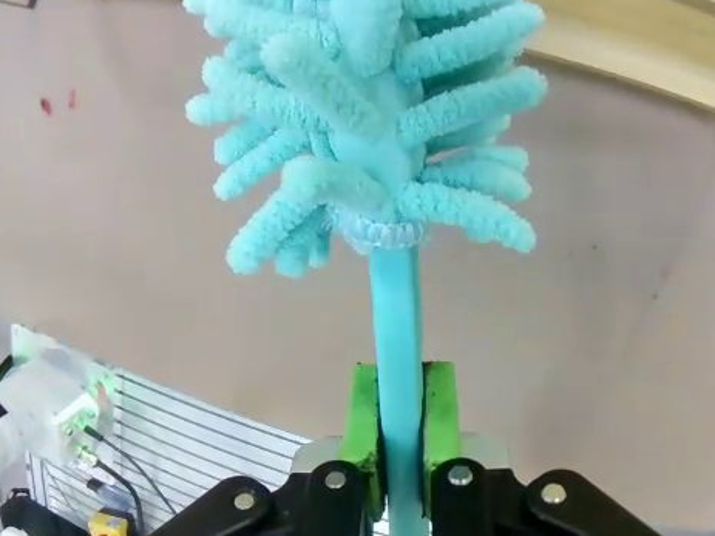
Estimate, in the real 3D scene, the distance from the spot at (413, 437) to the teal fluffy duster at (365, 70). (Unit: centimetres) The distance is about 7.9 cm.
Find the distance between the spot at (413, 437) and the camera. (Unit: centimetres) 12.1 cm.
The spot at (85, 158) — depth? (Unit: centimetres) 60.0 cm or so.
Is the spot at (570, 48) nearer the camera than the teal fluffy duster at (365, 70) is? no
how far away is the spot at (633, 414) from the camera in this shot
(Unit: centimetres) Close to 52.9 cm.
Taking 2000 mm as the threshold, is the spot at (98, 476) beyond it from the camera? no
